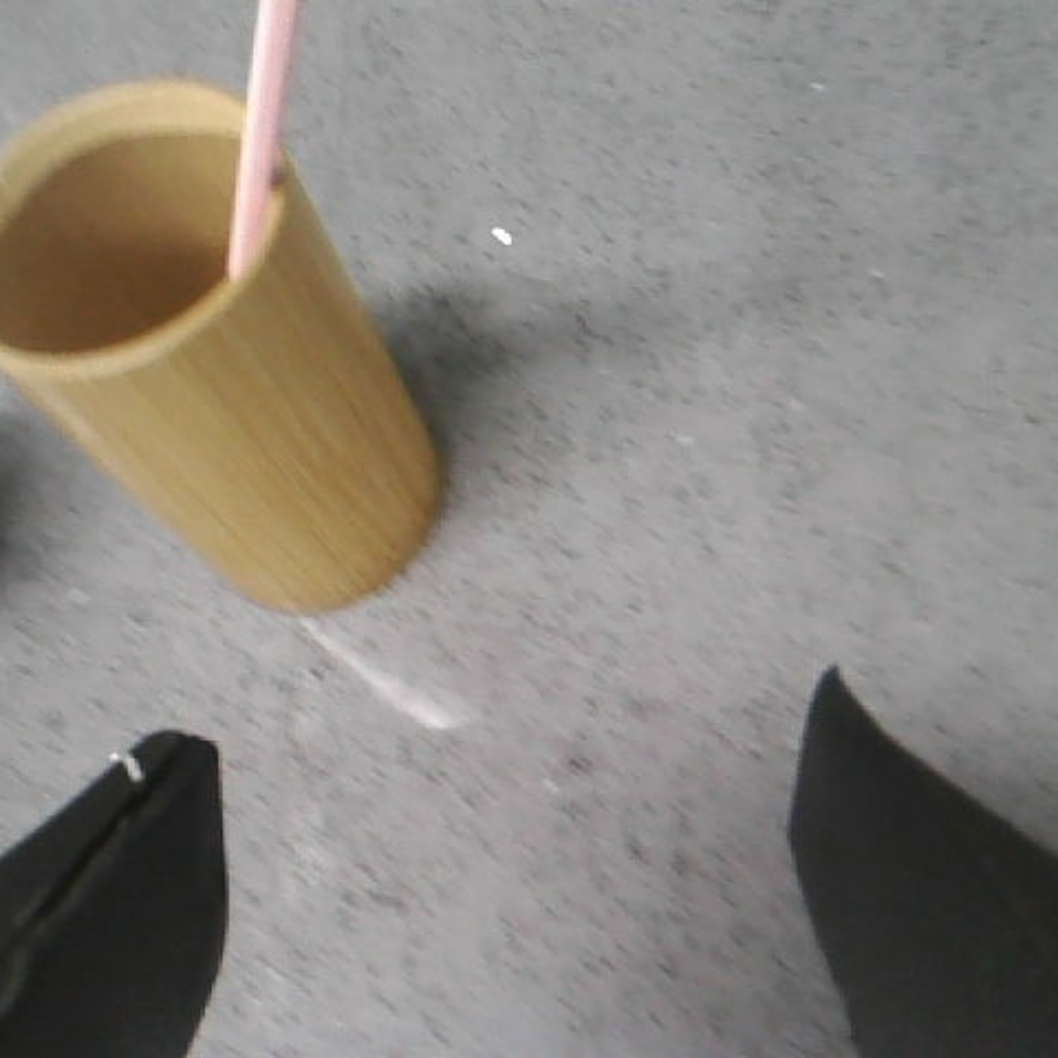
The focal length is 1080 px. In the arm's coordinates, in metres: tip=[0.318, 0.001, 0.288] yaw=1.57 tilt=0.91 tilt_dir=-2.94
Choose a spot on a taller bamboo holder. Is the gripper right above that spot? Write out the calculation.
Taller bamboo holder: pixel (245, 402)
Where the gripper would land: (699, 990)
Offset right in the picture ≈ -0.073 m
Offset up in the picture ≈ 0.110 m
Picture right, in the arm's axes = (cos(yaw), sin(yaw)) = (cos(1.57), sin(1.57)) = (0.001, 1.000)
Picture up, in the arm's axes = (-sin(yaw), cos(yaw)) = (-1.000, 0.001)
Move = offset right × picture right + offset up × picture up = -0.073 × (0.001, 1.000) + 0.110 × (-1.000, 0.001) = (-0.110, -0.073) m
Target = tip + move = (0.318, 0.001) + (-0.110, -0.073) = (0.208, -0.072) m
Length of the move = √((-0.110)² + (-0.073)²) = 0.132 m
Lined up (within 0.02 m)? 0.132 ≥ 0.02, so no
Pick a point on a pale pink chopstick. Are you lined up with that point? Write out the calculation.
Pale pink chopstick: pixel (270, 115)
Where the gripper would land: (699, 990)
Offset right in the picture ≈ -0.050 m
Offset up in the picture ≈ 0.146 m
Picture right, in the arm's axes = (cos(yaw), sin(yaw)) = (cos(1.57), sin(1.57)) = (0.001, 1.000)
Picture up, in the arm's axes = (-sin(yaw), cos(yaw)) = (-1.000, 0.001)
Move = offset right × picture right + offset up × picture up = -0.050 × (0.001, 1.000) + 0.146 × (-1.000, 0.001) = (-0.146, -0.050) m
Target = tip + move = (0.318, 0.001) + (-0.146, -0.050) = (0.172, -0.049) m
Length of the move = √((-0.146)² + (-0.050)²) = 0.154 m
Lined up (within 0.02 m)? 0.154 ≥ 0.02, so no
